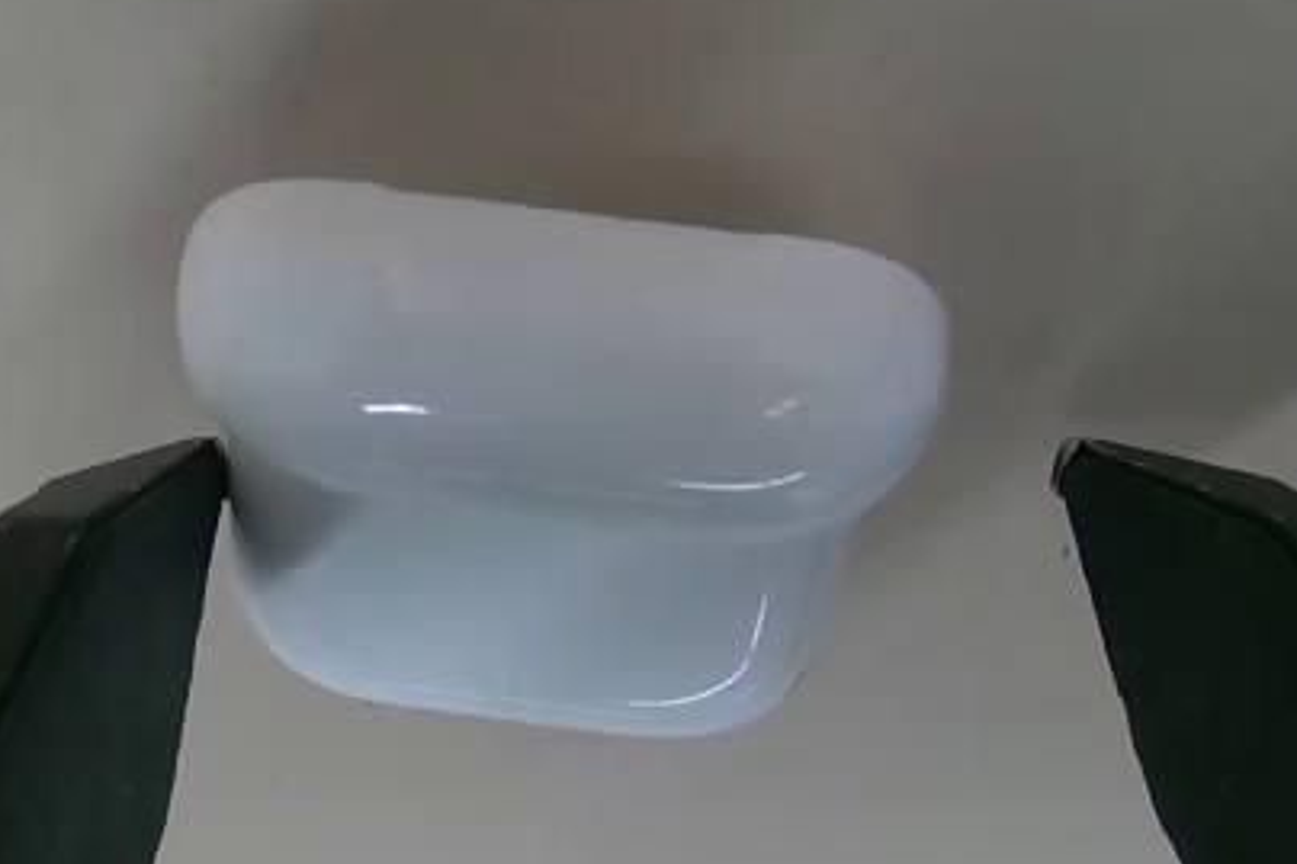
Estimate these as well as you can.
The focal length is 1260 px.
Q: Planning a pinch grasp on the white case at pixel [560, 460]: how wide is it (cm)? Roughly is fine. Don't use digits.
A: five centimetres
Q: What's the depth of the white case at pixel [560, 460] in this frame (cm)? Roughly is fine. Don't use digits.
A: eight centimetres
